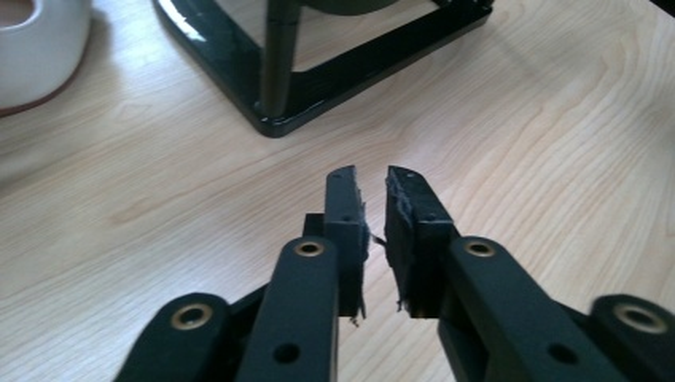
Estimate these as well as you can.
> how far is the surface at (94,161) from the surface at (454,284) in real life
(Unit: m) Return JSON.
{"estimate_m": 0.190}
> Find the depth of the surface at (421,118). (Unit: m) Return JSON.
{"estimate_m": 0.251}
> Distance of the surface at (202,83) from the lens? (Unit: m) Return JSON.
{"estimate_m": 0.221}
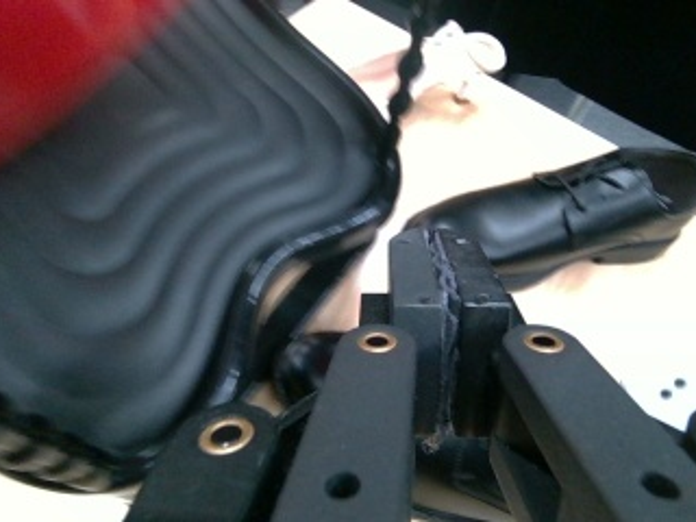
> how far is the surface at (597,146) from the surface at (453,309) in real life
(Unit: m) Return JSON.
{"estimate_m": 0.538}
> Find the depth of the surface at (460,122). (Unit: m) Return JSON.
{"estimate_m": 0.515}
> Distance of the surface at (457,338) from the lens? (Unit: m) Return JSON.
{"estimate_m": 0.081}
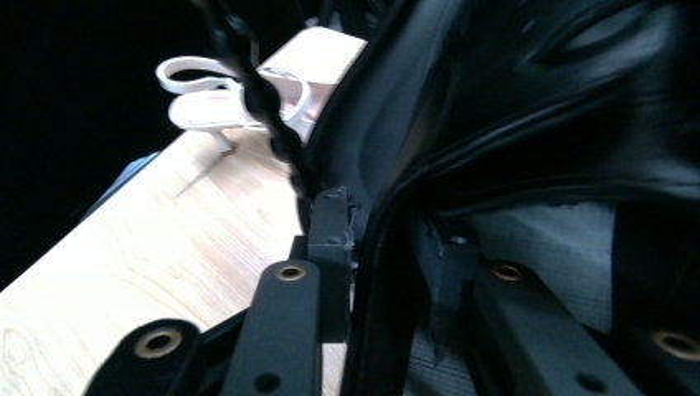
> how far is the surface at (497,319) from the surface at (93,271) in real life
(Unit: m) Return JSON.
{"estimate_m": 0.394}
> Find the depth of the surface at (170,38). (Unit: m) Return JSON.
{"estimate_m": 1.024}
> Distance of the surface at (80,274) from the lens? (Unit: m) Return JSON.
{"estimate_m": 0.343}
